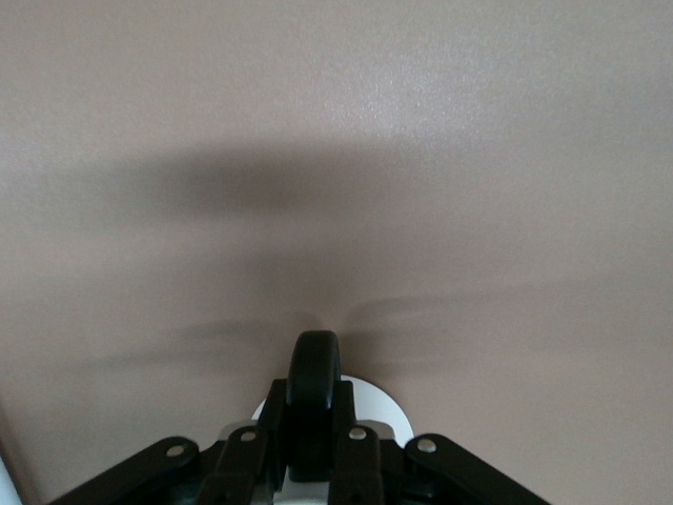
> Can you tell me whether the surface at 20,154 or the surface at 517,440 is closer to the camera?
The surface at 20,154 is nearer the lens.
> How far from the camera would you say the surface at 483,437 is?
Somewhere near 22 centimetres.
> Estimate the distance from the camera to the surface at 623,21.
Somewhere near 16 centimetres.
